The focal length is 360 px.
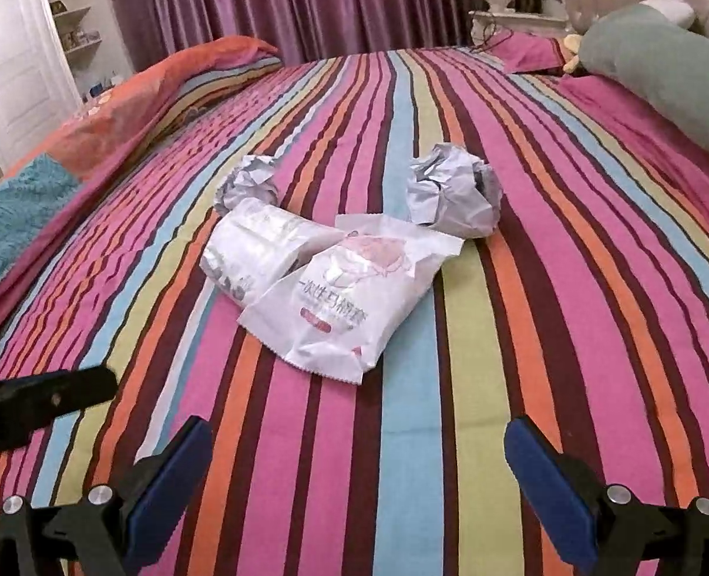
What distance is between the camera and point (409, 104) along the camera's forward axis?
54.8cm

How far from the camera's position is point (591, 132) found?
15.98 inches

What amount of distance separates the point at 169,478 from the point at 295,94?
868mm

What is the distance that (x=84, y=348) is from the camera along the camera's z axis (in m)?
0.272

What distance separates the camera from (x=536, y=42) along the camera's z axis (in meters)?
0.685

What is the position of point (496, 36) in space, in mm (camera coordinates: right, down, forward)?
(485, -896, 969)

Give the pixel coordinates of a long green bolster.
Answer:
[706, 97]

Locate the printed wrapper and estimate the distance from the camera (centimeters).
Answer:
[347,302], 20.5 centimeters

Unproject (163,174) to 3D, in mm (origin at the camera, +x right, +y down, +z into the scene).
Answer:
(-331, -203, 543)

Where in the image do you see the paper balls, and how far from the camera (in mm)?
(248,182), 306 mm

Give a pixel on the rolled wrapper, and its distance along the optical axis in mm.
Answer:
[259,243], 246 mm

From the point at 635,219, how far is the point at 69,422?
20.83 inches

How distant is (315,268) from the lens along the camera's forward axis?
0.225 m

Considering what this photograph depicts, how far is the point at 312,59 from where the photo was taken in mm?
2189

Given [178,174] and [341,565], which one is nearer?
[341,565]

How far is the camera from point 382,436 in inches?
6.86

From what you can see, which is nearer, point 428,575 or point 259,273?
point 428,575

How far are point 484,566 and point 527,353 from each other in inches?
4.77

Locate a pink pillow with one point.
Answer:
(704, 185)

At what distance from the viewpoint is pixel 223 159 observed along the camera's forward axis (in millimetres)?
508

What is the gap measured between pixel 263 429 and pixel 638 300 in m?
0.262

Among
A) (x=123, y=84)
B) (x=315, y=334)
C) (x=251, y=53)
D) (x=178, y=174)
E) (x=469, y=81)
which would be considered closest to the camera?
(x=315, y=334)
